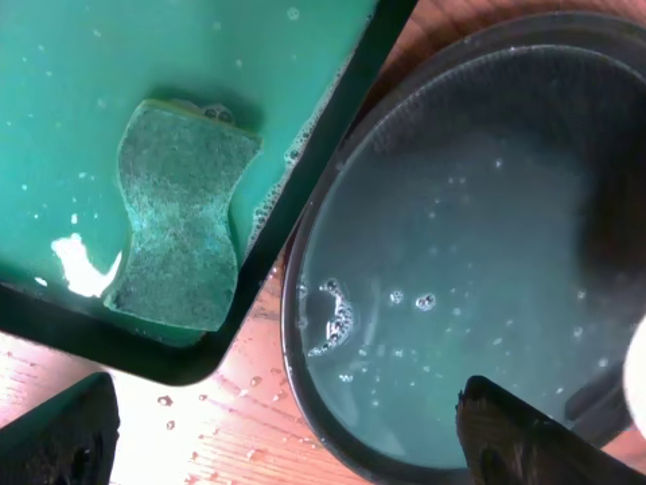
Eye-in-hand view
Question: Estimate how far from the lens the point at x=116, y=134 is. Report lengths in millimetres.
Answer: Around 226mm.

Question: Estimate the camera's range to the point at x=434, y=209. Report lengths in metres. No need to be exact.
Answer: Around 0.30m.

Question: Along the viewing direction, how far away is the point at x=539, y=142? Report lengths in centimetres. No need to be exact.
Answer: Around 30cm.

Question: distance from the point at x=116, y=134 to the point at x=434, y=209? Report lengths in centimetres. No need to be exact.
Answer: Around 20cm.

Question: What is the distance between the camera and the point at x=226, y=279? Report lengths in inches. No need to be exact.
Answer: Around 9in.

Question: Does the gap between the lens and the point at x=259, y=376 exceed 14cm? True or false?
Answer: True.

